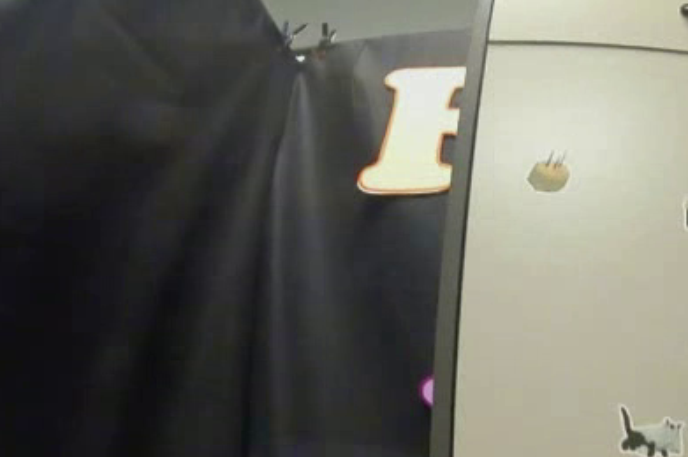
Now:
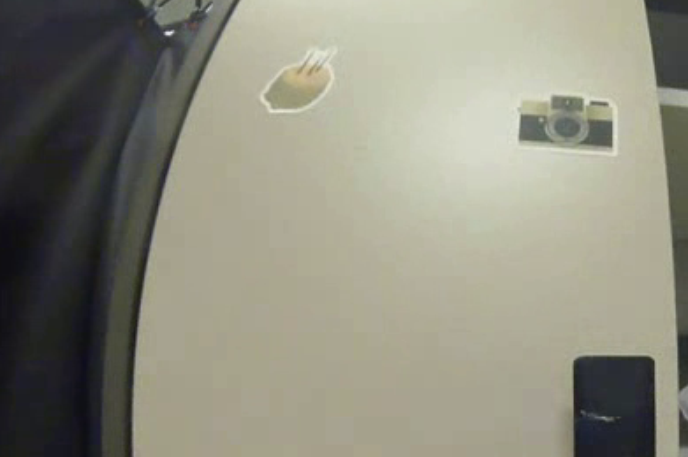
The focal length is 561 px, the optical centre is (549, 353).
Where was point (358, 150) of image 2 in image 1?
[594, 225]
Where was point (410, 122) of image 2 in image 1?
[623, 209]
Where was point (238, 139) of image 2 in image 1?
[513, 209]
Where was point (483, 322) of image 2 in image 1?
[670, 329]
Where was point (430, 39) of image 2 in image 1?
[626, 150]
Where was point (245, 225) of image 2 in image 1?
[529, 266]
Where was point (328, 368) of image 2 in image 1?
[587, 351]
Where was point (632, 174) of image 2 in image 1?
out of view
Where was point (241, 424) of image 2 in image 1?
[533, 382]
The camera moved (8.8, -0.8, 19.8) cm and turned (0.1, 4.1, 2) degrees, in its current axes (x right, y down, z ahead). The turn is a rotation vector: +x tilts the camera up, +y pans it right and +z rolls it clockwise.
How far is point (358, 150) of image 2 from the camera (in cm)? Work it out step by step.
Match in image 1: (594, 225)
Lens distortion: too large to triangulate
Depth ≈ 23.2 cm
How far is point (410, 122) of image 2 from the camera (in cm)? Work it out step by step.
Match in image 1: (623, 209)
Lens distortion: too large to triangulate
Depth ≈ 23.7 cm
